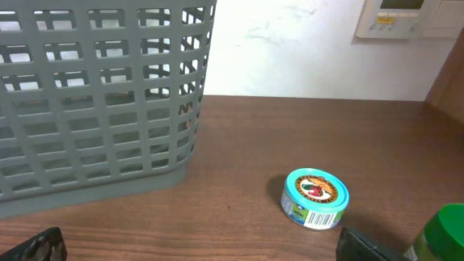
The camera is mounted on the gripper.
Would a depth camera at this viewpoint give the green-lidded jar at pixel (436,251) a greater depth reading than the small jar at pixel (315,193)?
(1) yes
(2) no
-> 2
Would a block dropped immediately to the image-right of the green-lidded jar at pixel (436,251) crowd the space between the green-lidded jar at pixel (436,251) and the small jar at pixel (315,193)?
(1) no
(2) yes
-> 1
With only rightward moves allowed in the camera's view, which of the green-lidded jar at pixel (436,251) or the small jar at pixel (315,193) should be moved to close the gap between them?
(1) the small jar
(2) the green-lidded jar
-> 1
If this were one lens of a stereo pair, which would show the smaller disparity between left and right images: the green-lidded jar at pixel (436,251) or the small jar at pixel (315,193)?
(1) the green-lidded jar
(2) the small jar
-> 2
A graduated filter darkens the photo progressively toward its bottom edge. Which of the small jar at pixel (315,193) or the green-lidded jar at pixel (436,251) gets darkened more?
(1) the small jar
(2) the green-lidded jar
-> 2
